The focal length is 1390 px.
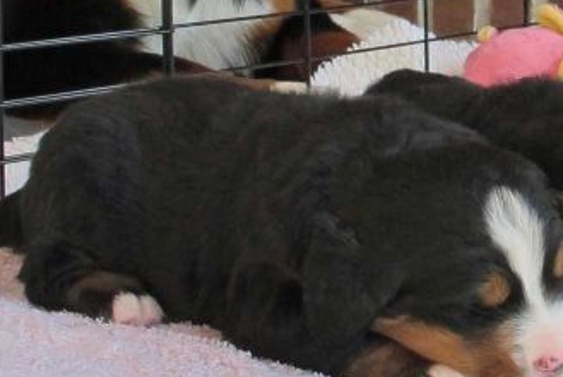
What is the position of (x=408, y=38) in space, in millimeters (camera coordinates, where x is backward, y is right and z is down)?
(-3248, 297, -351)

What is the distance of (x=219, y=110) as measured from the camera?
1.81m

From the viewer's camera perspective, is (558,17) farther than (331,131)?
Yes

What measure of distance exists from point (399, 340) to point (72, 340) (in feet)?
1.36

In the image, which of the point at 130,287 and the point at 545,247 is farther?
the point at 130,287

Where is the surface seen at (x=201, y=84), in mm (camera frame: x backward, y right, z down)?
(-1919, -110, -142)

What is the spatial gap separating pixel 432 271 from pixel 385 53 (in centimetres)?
178

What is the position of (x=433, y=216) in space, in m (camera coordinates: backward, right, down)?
(-1.42, 0.16, 0.03)

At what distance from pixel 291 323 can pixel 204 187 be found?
0.29 metres

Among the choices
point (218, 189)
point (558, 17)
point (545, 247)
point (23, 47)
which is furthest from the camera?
point (558, 17)

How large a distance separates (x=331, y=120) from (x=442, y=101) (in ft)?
1.20

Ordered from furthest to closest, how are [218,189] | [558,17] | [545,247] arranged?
[558,17] > [218,189] > [545,247]

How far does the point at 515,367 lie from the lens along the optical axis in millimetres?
1403

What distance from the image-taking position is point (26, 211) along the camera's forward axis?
1914 millimetres

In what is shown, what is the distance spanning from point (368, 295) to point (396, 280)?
0.03 metres

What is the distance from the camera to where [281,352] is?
1.51 m

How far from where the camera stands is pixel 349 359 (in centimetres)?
146

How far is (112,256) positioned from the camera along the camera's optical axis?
180cm

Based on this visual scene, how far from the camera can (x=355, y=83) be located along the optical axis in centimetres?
301

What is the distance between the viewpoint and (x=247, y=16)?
3.03 meters

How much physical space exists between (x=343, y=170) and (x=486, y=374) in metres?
0.28

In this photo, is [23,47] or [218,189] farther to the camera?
[23,47]

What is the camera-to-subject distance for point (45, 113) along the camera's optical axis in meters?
2.92
